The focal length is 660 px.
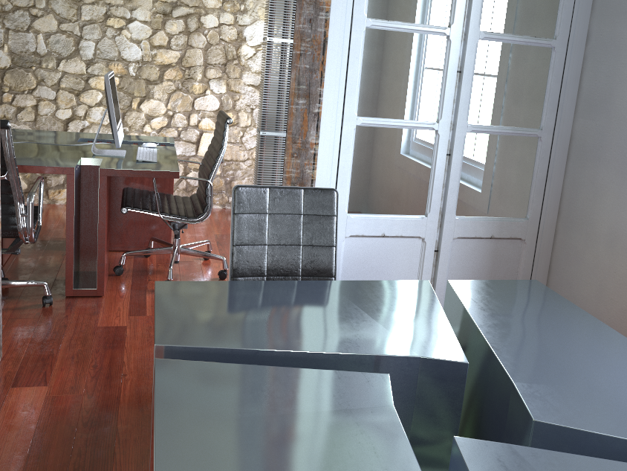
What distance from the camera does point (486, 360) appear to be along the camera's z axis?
1.96 meters

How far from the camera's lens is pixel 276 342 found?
6.07 feet

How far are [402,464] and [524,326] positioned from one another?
914 mm

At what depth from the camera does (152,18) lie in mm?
5342

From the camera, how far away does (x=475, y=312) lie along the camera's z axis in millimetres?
2182

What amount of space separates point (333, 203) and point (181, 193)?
3.40 m

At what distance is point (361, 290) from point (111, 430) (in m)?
1.09

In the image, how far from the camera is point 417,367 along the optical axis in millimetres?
1844

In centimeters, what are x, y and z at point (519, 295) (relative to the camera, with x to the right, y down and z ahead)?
(75, 22, 238)

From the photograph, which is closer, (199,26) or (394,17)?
(394,17)

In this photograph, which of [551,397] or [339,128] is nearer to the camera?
[551,397]

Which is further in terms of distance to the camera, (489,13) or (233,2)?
(233,2)

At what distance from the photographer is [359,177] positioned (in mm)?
3014

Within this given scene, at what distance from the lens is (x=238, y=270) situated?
2.58m

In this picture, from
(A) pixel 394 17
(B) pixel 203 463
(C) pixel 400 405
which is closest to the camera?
(B) pixel 203 463

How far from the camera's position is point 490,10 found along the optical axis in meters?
2.93

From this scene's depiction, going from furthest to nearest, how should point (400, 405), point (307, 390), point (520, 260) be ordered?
1. point (520, 260)
2. point (400, 405)
3. point (307, 390)

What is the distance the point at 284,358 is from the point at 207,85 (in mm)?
4187

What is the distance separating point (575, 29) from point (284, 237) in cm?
173

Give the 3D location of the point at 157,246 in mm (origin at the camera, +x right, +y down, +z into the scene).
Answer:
(-1073, 74, 4603)

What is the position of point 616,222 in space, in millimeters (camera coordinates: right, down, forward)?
(1346, -55, 2883)

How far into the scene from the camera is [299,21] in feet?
8.95

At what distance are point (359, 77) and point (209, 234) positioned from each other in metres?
2.57
